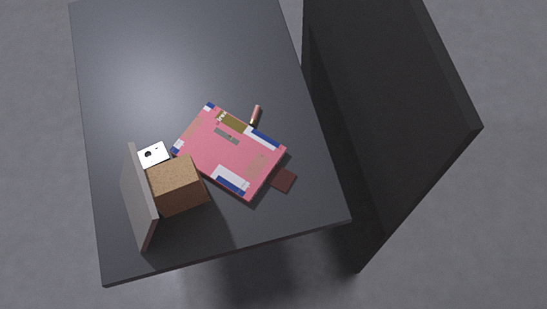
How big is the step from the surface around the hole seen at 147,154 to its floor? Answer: Roughly 13 millimetres
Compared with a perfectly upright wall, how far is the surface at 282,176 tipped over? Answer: Roughly 90 deg
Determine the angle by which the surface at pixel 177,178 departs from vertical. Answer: Roughly 90 deg
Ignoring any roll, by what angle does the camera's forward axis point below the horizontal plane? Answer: Roughly 67 deg
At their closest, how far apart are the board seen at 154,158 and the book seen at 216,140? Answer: Roughly 6 millimetres
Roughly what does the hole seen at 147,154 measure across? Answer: Roughly 18 millimetres
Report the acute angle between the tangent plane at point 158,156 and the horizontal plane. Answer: Roughly 0 deg
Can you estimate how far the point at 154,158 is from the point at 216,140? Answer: Roughly 145 millimetres
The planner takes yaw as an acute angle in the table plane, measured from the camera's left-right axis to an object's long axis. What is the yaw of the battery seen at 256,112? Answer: Roughly 73 deg
